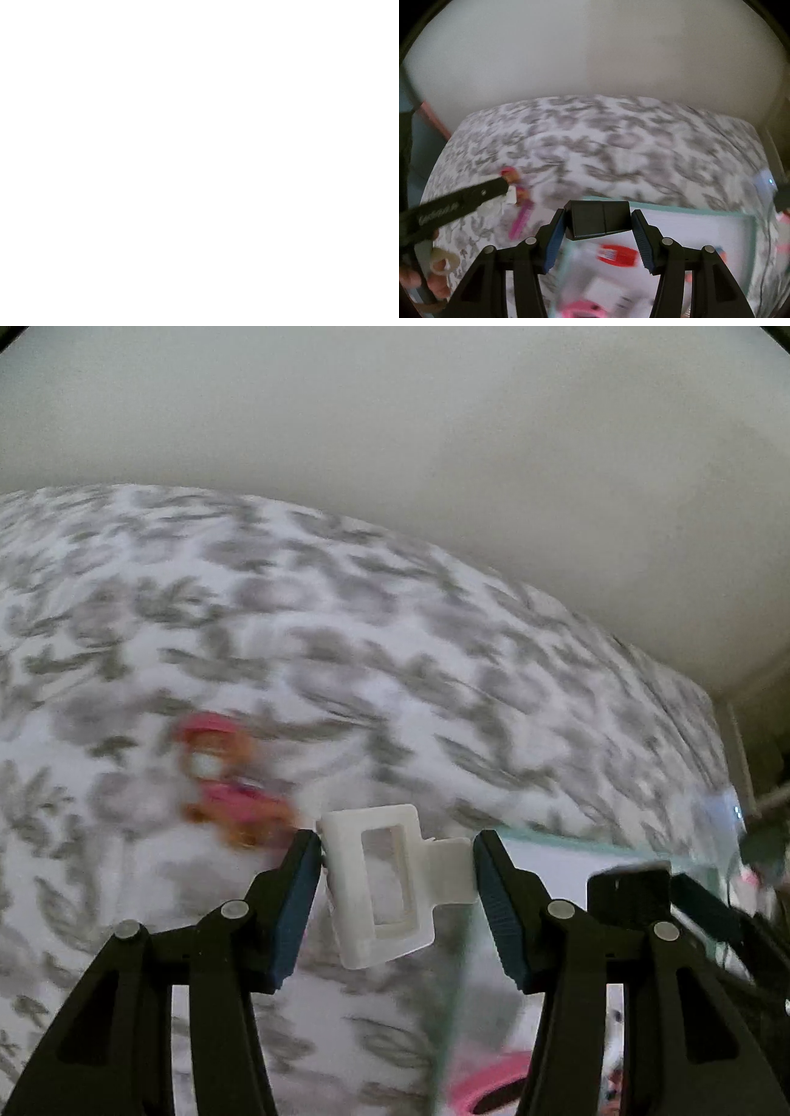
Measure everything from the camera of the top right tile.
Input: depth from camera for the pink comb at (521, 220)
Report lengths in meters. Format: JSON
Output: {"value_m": 0.224}
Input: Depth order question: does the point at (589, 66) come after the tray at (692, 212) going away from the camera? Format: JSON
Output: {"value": true}
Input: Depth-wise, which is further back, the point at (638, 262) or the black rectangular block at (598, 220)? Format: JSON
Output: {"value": "point at (638, 262)"}
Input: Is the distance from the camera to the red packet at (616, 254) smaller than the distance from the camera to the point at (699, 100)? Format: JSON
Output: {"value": true}
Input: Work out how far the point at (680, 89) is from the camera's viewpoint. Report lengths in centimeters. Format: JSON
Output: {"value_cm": 31.7}
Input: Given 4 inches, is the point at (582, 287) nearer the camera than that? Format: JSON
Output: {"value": false}
